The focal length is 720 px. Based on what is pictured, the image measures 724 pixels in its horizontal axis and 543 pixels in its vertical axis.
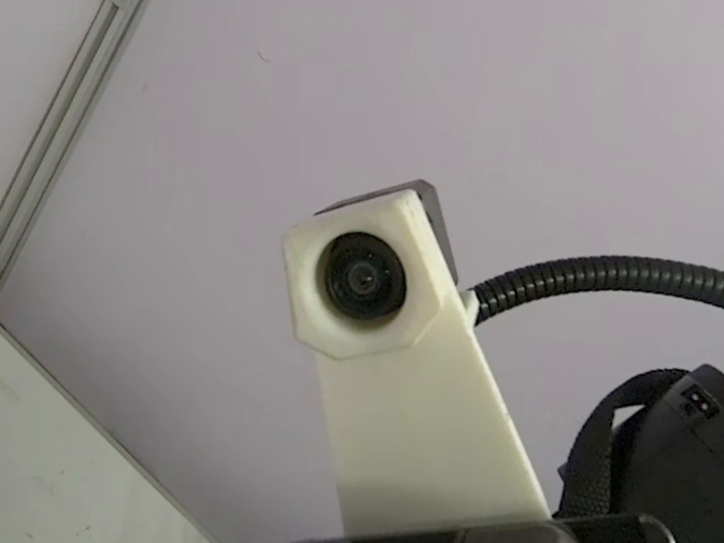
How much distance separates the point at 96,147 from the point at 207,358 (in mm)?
248

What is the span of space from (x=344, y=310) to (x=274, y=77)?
1.877 feet

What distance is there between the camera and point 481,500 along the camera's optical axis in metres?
0.17

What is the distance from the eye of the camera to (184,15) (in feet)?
2.37

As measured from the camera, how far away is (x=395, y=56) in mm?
679

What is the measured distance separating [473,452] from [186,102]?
0.63 metres

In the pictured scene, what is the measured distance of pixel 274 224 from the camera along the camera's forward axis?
728mm

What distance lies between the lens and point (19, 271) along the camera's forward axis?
80.7 cm

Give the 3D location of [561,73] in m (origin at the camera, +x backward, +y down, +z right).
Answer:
(-0.649, -0.164, 0.170)

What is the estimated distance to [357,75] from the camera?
689mm

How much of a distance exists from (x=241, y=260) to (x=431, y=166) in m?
0.21

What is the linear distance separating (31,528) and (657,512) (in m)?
0.52

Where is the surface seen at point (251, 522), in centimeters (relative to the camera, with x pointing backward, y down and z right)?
(-77.1, 24.3, -12.1)

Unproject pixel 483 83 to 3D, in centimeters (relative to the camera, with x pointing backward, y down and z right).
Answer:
(-66.4, -16.1, 10.6)

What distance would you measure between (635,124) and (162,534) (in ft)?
1.77

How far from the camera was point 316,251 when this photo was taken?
0.566ft

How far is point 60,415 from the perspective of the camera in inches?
27.79

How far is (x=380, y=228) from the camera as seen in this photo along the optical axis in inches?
6.72
